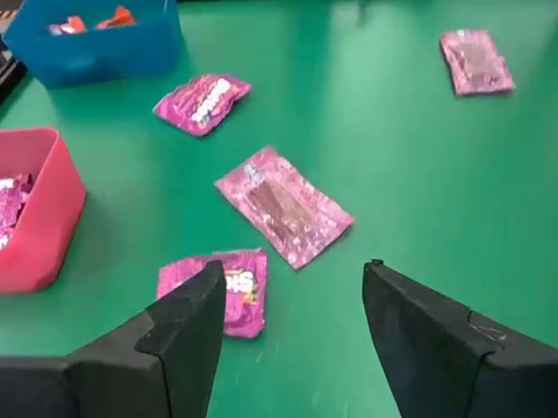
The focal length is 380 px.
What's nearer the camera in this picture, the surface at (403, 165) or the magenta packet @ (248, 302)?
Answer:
The magenta packet @ (248, 302)
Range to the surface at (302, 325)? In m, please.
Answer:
Approx. 0.258 m
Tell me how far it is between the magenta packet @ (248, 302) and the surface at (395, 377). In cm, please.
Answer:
Approx. 18.2 cm
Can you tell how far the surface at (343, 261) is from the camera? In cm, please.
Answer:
Approx. 28.4 cm
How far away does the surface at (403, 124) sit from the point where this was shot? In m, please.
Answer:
Approx. 0.364 m
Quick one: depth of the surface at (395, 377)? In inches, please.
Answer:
Approx. 3.4 in
